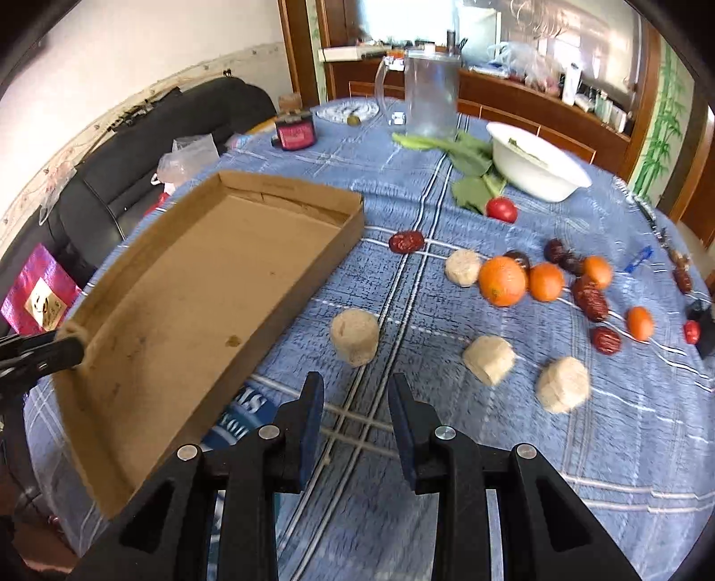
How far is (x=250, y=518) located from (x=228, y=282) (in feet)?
0.67

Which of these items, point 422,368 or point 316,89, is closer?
point 422,368

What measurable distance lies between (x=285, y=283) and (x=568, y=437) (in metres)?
0.24

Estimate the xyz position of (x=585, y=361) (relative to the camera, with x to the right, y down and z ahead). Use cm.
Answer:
(18.0, 4.1, 15.3)

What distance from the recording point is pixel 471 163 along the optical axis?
0.29 metres

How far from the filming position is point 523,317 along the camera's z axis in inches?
7.04

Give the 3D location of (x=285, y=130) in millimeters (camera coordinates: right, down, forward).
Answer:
(-100, -261, 334)

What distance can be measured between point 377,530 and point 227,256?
246 millimetres

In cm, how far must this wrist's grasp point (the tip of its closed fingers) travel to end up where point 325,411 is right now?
4.1

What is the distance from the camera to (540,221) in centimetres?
24.1

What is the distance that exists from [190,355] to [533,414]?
9.61 inches

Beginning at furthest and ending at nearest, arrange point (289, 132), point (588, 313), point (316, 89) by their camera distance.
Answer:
point (316, 89) → point (289, 132) → point (588, 313)

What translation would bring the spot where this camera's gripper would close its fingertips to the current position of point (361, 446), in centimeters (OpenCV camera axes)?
(0.4, 4.2, 1.3)

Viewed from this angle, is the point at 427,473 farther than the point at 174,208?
No

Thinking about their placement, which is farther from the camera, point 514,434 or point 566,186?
point 566,186

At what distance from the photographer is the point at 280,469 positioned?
2.47 inches

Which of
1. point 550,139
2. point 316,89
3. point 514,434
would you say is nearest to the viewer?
point 514,434

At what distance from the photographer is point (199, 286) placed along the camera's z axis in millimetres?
216

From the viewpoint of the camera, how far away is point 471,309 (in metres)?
0.19

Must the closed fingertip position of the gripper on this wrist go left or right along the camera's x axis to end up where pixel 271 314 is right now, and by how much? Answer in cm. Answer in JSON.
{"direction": "left", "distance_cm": 4.9}

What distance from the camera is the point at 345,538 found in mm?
111

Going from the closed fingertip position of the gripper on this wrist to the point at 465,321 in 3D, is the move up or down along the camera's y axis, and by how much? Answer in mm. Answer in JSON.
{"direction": "up", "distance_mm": 27}

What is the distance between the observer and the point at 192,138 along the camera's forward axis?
0.66 m

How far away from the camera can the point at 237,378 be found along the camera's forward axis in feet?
0.50

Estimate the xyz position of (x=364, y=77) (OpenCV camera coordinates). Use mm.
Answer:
(44, -916, 805)

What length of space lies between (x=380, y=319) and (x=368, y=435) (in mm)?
79

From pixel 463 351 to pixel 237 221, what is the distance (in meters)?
0.25
